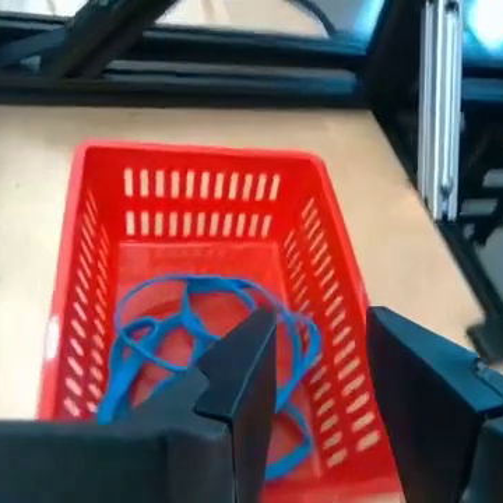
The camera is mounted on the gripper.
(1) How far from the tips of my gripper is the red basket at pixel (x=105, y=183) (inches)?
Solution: 5.6
